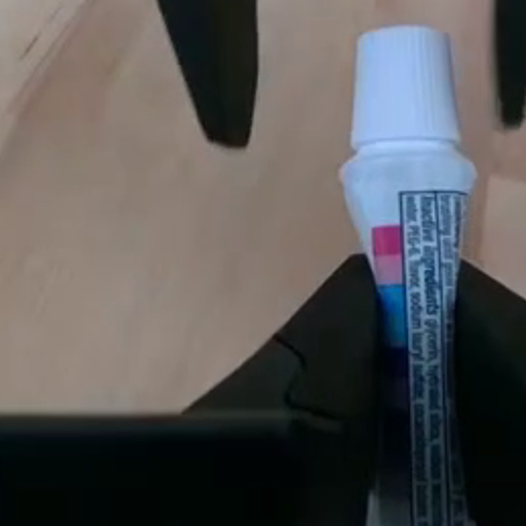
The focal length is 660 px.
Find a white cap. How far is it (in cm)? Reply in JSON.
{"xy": [405, 100], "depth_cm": 10.0}
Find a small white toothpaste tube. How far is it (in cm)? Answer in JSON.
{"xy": [409, 171], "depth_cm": 9.5}
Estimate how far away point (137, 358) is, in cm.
15.8
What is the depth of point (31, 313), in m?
0.162
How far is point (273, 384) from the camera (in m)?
0.064
